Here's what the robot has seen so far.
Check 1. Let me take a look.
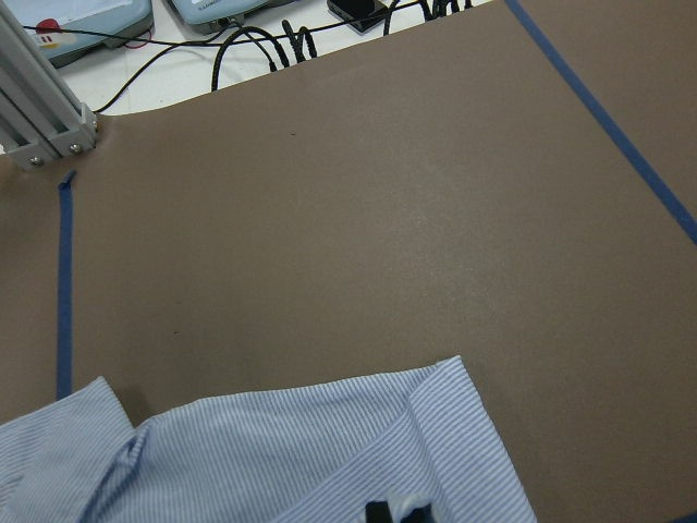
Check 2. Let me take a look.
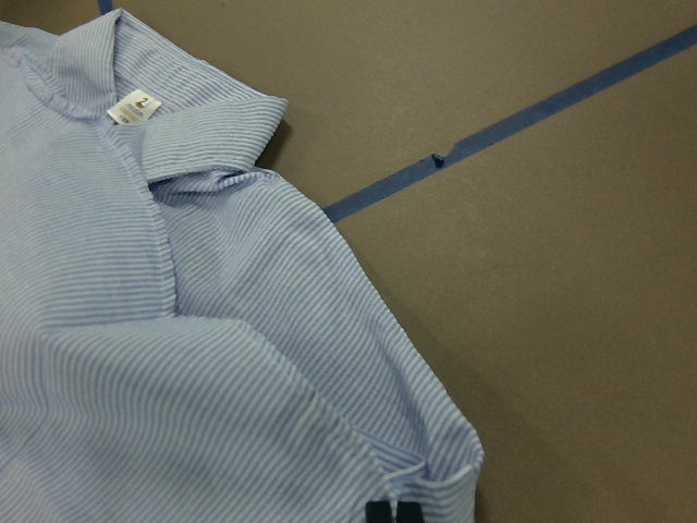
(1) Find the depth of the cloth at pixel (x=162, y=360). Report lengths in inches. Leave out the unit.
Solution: 6.4
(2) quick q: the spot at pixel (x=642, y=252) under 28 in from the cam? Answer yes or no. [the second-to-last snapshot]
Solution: Yes
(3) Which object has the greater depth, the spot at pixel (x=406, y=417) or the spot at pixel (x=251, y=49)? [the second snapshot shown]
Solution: spot at pixel (x=251, y=49)
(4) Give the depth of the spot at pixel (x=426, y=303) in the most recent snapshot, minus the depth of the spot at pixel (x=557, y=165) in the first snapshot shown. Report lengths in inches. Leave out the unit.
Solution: -5.6
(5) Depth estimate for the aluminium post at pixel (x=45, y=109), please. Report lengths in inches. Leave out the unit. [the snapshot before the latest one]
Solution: 14.8
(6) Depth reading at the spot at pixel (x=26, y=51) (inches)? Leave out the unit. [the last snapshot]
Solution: 13.5
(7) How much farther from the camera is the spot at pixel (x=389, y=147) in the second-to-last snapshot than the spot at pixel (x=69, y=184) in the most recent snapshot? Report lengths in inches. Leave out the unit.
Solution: 5.2
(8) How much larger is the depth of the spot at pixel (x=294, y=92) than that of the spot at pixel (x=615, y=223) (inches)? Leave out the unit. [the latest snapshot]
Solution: 2.9
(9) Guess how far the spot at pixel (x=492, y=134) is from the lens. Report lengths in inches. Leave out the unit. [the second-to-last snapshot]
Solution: 14.5
